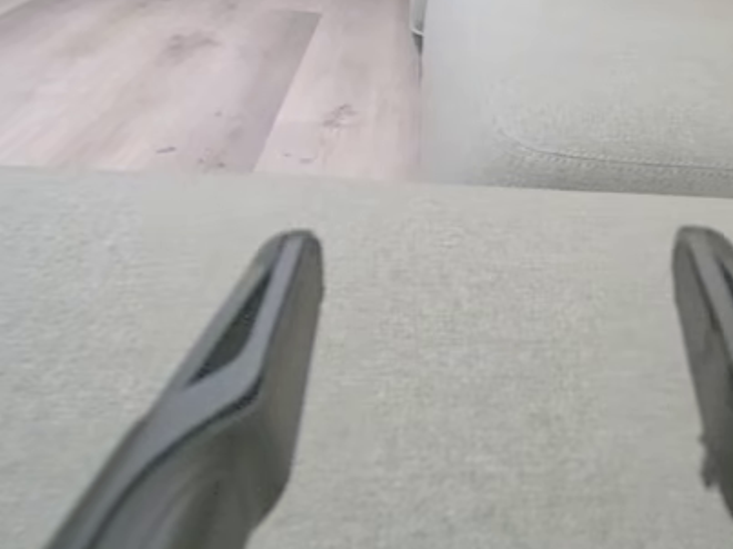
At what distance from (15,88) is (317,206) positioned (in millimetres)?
1424

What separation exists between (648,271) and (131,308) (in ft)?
0.69

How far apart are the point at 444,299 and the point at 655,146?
36.8 centimetres

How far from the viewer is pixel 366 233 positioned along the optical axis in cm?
41.1

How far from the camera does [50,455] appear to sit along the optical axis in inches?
10.83

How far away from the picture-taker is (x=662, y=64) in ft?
2.51

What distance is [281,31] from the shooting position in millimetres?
2173

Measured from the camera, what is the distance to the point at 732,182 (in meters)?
0.64

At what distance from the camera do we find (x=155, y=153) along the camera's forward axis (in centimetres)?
145.3

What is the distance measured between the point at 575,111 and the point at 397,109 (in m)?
1.04

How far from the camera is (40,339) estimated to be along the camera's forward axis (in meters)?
0.33

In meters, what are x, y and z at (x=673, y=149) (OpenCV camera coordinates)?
(0.233, -0.094, 0.647)

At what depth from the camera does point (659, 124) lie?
0.67 metres

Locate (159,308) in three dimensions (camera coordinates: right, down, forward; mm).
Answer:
(-75, 11, 345)

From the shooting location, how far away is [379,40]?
217.9 cm

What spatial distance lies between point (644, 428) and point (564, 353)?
0.04m

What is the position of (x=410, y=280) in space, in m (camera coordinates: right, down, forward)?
(0.019, 0.002, 0.366)
